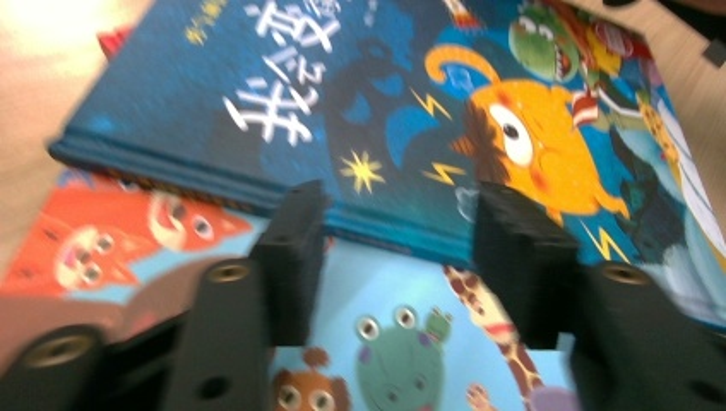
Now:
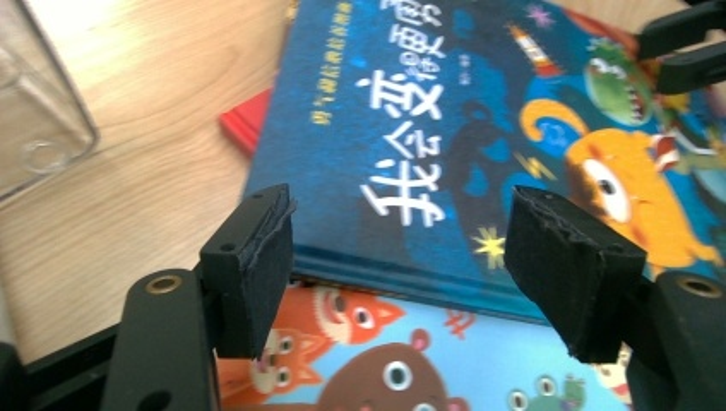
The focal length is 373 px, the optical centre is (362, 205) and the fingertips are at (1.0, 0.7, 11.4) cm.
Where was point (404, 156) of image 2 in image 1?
[281, 79]
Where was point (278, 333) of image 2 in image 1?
[96, 229]
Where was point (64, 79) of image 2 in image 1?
out of view
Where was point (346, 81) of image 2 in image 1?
[233, 8]
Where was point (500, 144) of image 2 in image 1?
[395, 80]
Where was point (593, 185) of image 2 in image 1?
[495, 129]
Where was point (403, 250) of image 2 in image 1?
[257, 164]
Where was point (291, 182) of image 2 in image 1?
[146, 88]
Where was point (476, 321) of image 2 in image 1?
[334, 244]
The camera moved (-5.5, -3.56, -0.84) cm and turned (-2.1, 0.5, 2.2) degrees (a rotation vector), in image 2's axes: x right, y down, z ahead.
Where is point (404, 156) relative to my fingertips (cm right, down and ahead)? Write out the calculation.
Match in image 1: (281, 79)
Lens distortion: small
Corrected for the turn = (281, 79) rotated by (2.1, -0.5, -2.2) degrees = (271, 67)
Shift in x = 271 − 404 = -133 px
Pixels from centre = 271 − 362 = -91 px
Depth = (focal length × move right − pixels from centre × move ahead) / shift = (373 × (-5.5) − (-91) × (-0.84)) / (-133) = (-2051.5 − 76.44) / (-133) = -2127.94 / (-133) = 16.0 cm
Right of the camera = (x − centre x) × depth / focal length = (404 − 362) × 16.0 / 373 = 1.8 cm
Down from the camera = (y − centre y) × depth / focal length = (156 − 205) × 16.0 / 373 = -2.1 cm
Offset = (right, down, depth) − fingertips = (1.8, -2.1, 16.0) − (1.0, 0.7, 11.4) = (0.8, -2.8, 4.6) cm
Would the fingertips close on that exact spot? no
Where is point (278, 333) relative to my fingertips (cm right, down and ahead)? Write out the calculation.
Match in image 1: (96, 229)
Lens distortion: small
Corrected for the turn = (96, 229) rotated by (2.1, -0.5, -2.2) degrees = (93, 226)
Shift in x = 93 − 278 = -185 px
Pixels from centre = 93 − 362 = -269 px
Depth = (focal length × move right − pixels from centre × move ahead) / shift = (373 × (-5.5) − (-269) × (-0.84)) / (-185) = (-2051.5 − 225.96) / (-185) = -2277.46 / (-185) = 12.3 cm
Right of the camera = (x − centre x) × depth / focal length = (278 − 362) × 12.3 / 373 = -2.8 cm
Down from the camera = (y − centre y) × depth / focal length = (333 − 205) × 12.3 / 373 = 4.2 cm
Offset = (right, down, depth) − fingertips = (-2.8, 4.2, 12.3) − (1.0, 0.7, 11.4) = (-3.8, 3.5, 0.9) cm
Would the fingertips close on that exact spot? no
